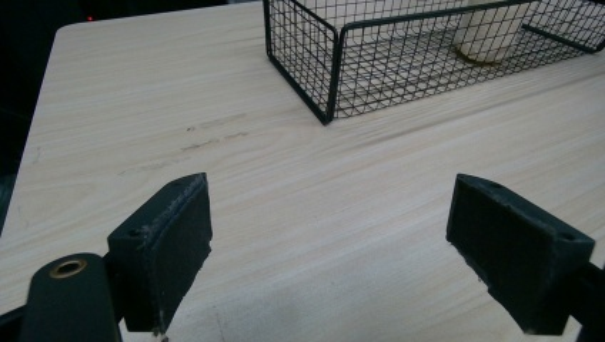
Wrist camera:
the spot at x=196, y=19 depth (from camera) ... 44.7 centimetres
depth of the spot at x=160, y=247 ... 6.9 centimetres
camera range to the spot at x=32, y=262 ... 17.5 centimetres
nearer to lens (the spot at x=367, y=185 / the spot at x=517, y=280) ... the spot at x=517, y=280
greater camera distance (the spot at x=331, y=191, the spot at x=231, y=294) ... the spot at x=331, y=191
